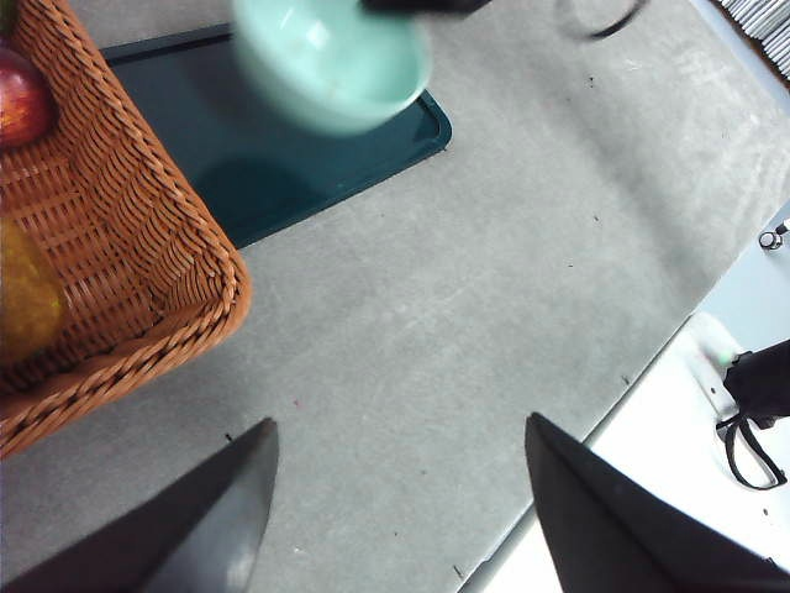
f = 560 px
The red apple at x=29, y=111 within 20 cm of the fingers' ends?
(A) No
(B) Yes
(A)
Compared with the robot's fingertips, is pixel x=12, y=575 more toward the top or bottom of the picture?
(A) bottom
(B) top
(A)
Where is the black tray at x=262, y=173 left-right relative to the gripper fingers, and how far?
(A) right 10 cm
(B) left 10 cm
(B)
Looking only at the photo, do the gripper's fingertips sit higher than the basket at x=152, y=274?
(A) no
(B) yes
(A)
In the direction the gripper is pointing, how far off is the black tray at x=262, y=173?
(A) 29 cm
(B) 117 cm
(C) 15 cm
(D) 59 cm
(A)
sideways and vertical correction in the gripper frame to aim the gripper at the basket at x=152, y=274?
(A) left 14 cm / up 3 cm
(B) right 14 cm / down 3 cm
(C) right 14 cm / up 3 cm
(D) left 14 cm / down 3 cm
(D)
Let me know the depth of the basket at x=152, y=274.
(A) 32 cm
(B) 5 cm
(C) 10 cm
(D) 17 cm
(A)
